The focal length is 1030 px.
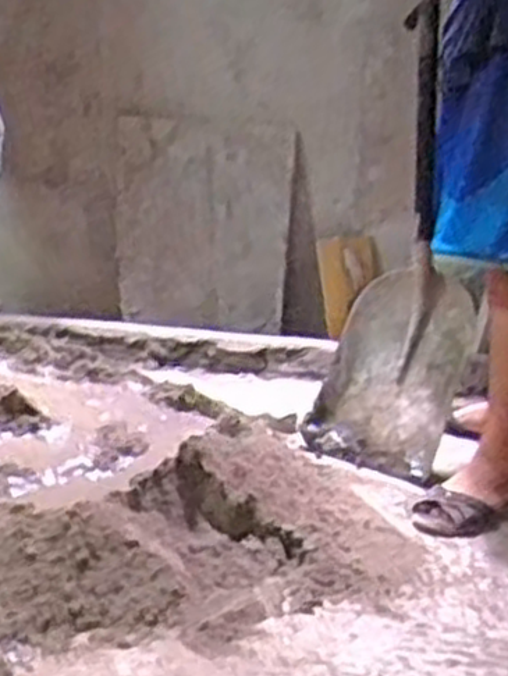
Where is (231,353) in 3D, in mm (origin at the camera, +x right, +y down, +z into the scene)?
(-51, 38, 2322)

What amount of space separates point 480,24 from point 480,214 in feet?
0.91

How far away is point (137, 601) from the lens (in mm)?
1262

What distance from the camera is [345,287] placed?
2403 millimetres

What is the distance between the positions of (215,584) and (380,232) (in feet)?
4.18

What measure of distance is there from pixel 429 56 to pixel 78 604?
40.74 inches

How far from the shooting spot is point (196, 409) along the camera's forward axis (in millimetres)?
1819

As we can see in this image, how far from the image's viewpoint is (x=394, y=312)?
6.099 ft

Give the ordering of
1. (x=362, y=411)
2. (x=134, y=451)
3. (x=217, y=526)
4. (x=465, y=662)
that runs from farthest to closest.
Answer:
(x=362, y=411)
(x=134, y=451)
(x=217, y=526)
(x=465, y=662)

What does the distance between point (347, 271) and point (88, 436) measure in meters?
0.92

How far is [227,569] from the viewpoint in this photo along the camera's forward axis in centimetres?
136.5

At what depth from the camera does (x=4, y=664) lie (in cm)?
114.6

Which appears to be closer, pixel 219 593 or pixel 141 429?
pixel 219 593

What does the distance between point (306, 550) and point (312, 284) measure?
1.08 meters

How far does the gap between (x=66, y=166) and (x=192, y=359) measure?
22.48 inches

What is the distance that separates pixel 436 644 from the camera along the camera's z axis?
1.25 metres

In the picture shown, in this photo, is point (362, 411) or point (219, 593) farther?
point (362, 411)

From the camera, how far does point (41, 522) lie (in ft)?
4.29

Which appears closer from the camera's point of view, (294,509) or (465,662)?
(465,662)

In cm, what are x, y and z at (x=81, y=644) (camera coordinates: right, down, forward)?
(-20.8, 36.9, 120.7)

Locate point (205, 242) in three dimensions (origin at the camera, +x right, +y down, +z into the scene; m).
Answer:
(-0.115, -0.221, 2.443)

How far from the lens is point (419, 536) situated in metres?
1.55

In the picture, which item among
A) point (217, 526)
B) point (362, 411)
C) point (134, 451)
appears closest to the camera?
point (217, 526)
